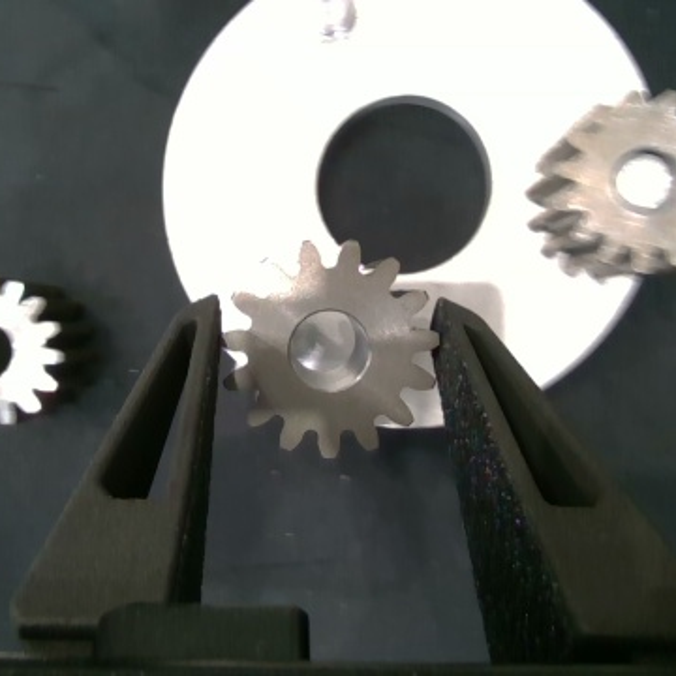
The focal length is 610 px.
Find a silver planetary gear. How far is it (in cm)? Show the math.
Location: (331, 344)
Edges: (308, 242), (351, 431)
Span in the image = √((351 − 308)² + (431 − 242)²) = 194 px
Actual span ≈ 3.6 cm
Depth = focal length × actual span / span in the image = 610 × 3.6 / 194 = 11.3 cm
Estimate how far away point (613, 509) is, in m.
0.075
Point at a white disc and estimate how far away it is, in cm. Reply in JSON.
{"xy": [519, 62], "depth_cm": 16.8}
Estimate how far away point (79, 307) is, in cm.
18.9
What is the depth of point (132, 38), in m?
0.187
